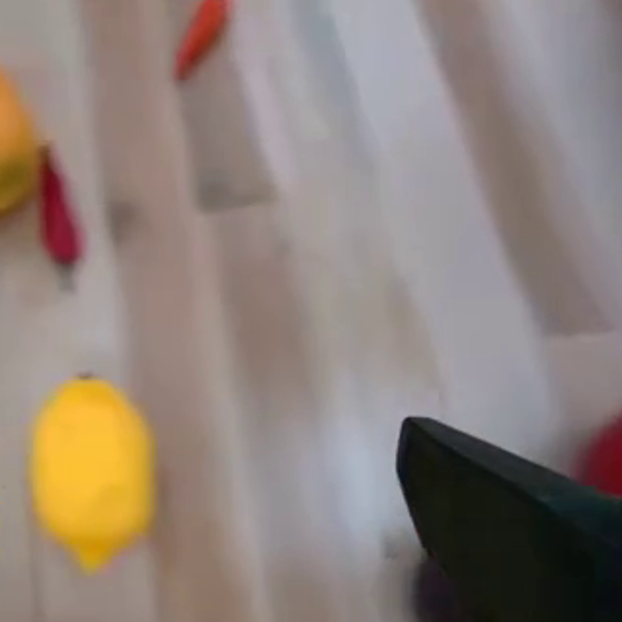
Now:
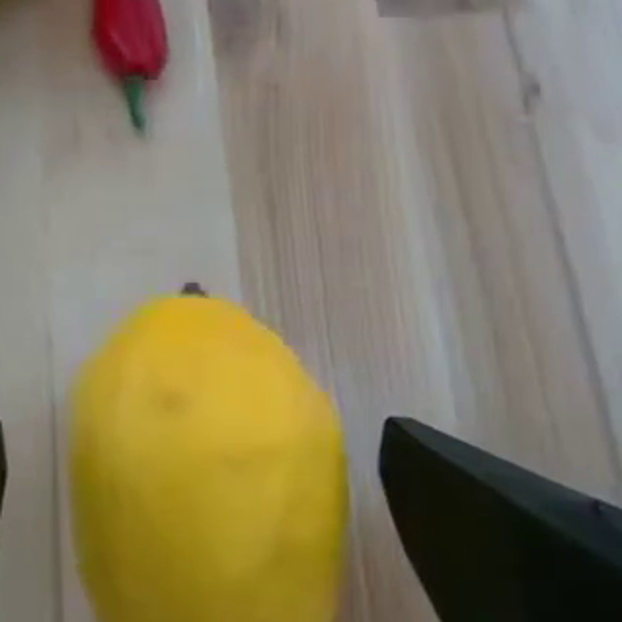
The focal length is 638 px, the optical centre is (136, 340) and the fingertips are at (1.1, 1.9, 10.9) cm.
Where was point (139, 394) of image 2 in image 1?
[55, 427]
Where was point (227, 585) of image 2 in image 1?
[84, 504]
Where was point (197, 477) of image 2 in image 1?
[76, 466]
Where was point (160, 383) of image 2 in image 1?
[61, 426]
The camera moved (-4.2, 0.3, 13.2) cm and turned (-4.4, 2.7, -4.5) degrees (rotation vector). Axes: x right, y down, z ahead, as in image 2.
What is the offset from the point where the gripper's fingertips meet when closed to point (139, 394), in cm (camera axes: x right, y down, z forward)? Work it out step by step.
In image 1: (55, 427)
Lens distortion: small
Corrected for the turn = (55, 427) rotated by (4.4, -2.7, 4.5) degrees = (20, 370)
Parallax in x = 20 − 139 = -119 px
Pixels from centre = 20 − 136 = -116 px
Depth = (focal length × move right − pixels from centre × move ahead) ÷ parallax = (638 × (-4.2) − (-116) × 13.2) ÷ (-119) = (-2679.6 − (-1531.2)) ÷ (-119) = -1148.4 ÷ (-119) = 9.7 cm
Right of the camera = (x − centre x) × depth ÷ focal length = (139 − 136) × 9.7 ÷ 638 = 0.0 cm
Down from the camera = (y − centre y) × depth ÷ focal length = (394 − 340) × 9.7 ÷ 638 = 0.8 cm
From the fingertips = (right, down, depth) − fingertips = (0.0, 0.8, 9.7) − (1.1, 1.9, 10.9) = (-1.1, -1.1, -1.2) cm
Would closing now pinch that exact spot? maybe
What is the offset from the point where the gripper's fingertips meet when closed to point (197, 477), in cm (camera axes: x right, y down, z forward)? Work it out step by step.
In image 1: (76, 466)
Lens distortion: small
Corrected for the turn = (76, 466) rotated by (4.4, -2.7, 4.5) degrees = (39, 410)
Parallax in x = 39 − 197 = -158 px
Pixels from centre = 39 − 136 = -97 px
Depth = (focal length × move right − pixels from centre × move ahead) ÷ parallax = (638 × (-4.2) − (-97) × 13.2) ÷ (-158) = (-2679.6 − (-1280.4)) ÷ (-158) = -1399.2 ÷ (-158) = 8.9 cm
Right of the camera = (x − centre x) × depth ÷ focal length = (197 − 136) × 8.9 ÷ 638 = 0.9 cm
Down from the camera = (y − centre y) × depth ÷ focal length = (477 − 340) × 8.9 ÷ 638 = 1.9 cm
From the fingertips = (right, down, depth) − fingertips = (0.9, 1.9, 8.9) − (1.1, 1.9, 10.9) = (-0.2, 0.0, -2.0) cm
Would closing now pinch that exact spot? yes
